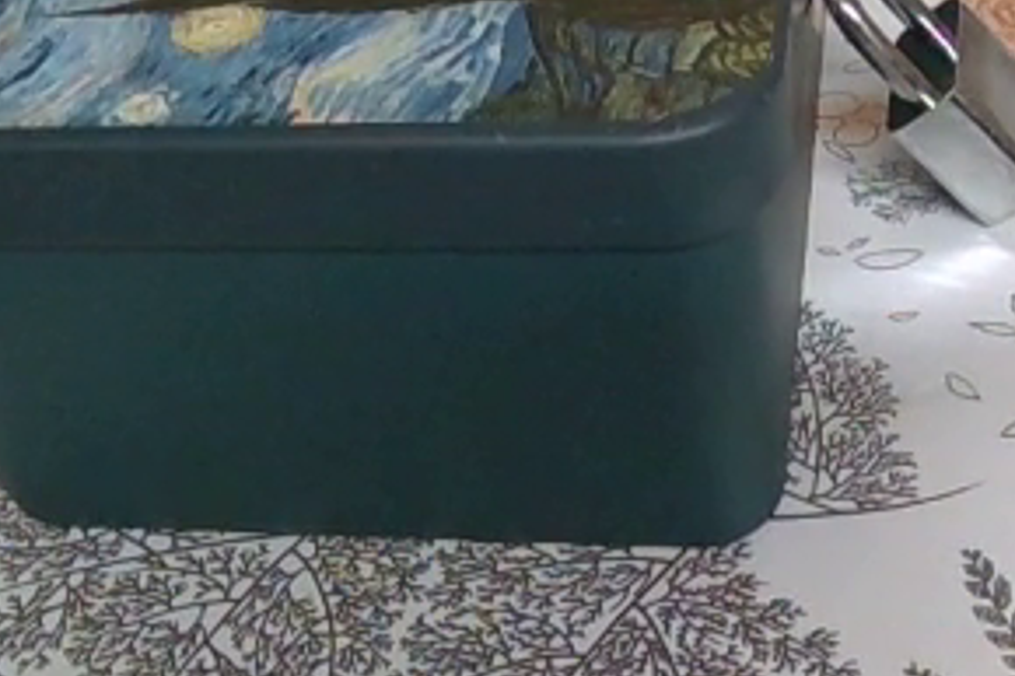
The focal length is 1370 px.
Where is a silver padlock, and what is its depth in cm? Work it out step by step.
Pixel: (971, 110)
Opposite edges: (889, 109), (979, 20)
Size in the image = √((979 - 889)² + (109 - 20)²) = 127 px
True size ≈ 2.1 cm
Distance from the camera = focal length · true size / size in the image = 1370 · 2.1 / 127 = 22.7 cm
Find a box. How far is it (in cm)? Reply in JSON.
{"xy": [302, 117], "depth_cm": 15.0}
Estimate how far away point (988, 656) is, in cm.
18.4
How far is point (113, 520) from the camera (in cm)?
21.1
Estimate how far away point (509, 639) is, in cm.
19.3
